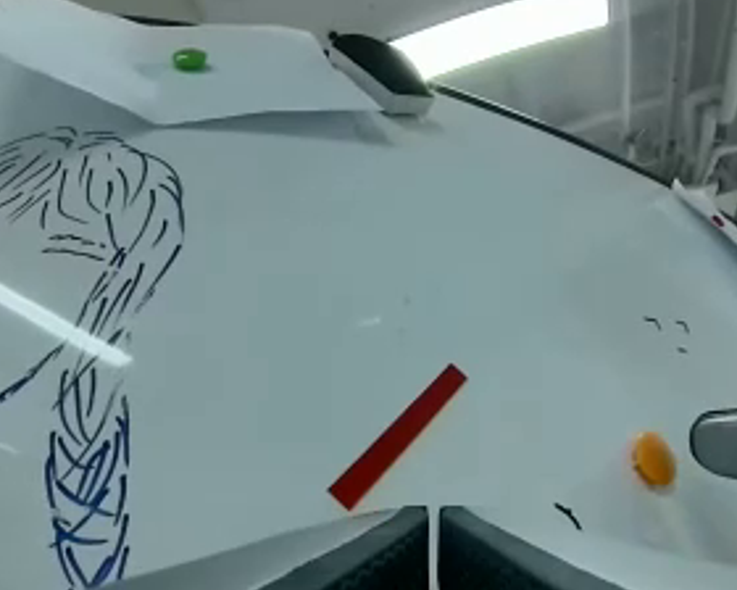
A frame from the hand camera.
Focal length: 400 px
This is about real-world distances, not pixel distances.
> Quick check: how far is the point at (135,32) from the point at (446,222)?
32.6 cm
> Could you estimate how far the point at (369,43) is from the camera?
35.1 cm
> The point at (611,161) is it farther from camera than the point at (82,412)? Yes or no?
Yes
